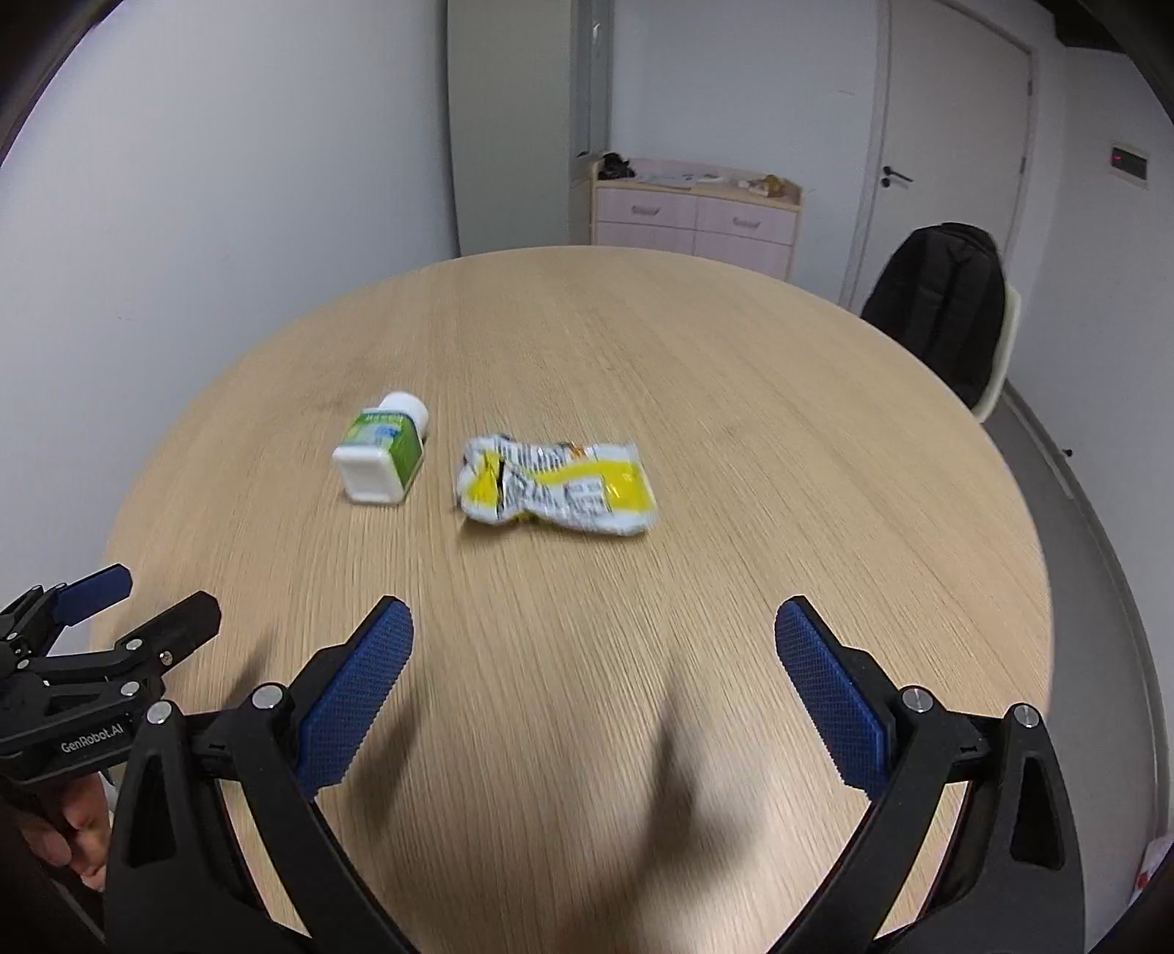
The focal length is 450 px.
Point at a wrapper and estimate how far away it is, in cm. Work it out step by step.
Pixel: (557, 487)
Edge pixels: (457, 478), (653, 493)
Size in the image = sqrt((653 - 457)**2 + (493 - 478)**2) = 197 px
True size ~ 10.9 cm
Distance from the camera = focal length * true size / size in the image = 450 * 10.9 / 197 = 24.9 cm
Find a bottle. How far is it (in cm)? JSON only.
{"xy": [382, 458], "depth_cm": 22.5}
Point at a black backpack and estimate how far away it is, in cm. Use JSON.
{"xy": [942, 301], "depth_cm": 69.1}
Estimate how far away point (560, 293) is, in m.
0.475
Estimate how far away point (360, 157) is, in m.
0.791
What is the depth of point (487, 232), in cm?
125.6
